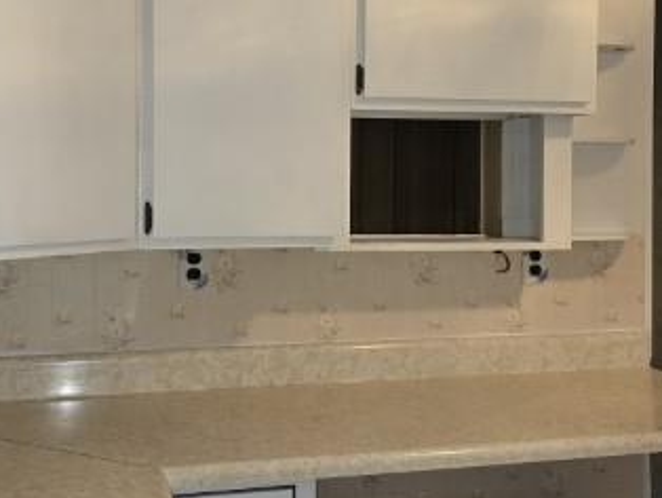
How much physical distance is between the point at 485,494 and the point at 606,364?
0.50 m

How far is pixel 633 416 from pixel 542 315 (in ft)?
1.70

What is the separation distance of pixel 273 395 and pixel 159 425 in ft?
1.17

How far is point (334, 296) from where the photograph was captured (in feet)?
7.95

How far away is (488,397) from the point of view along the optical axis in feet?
7.47

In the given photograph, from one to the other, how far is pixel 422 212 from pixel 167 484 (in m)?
0.94

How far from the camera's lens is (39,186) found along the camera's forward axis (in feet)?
5.55

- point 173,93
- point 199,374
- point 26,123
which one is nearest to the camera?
point 26,123

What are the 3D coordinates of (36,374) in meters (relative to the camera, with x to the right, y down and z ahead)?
(-0.70, 0.30, 2.20)

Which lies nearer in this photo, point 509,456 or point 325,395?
point 509,456

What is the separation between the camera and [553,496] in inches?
103

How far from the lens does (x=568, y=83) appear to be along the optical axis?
2189mm

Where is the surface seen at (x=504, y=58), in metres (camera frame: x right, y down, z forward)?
(0.41, -0.45, 2.13)

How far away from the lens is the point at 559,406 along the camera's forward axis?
220cm

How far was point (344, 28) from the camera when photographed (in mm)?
2048

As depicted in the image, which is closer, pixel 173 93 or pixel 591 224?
pixel 173 93

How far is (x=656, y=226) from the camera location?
13.4ft

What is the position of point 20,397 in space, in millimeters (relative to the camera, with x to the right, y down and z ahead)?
(-741, 351, 2189)

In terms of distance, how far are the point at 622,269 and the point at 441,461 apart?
1076mm

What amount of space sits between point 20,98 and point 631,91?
1.71m

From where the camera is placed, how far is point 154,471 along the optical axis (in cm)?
167

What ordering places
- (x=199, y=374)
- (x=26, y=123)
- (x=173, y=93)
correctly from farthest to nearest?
1. (x=199, y=374)
2. (x=173, y=93)
3. (x=26, y=123)

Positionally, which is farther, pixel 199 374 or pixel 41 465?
pixel 199 374
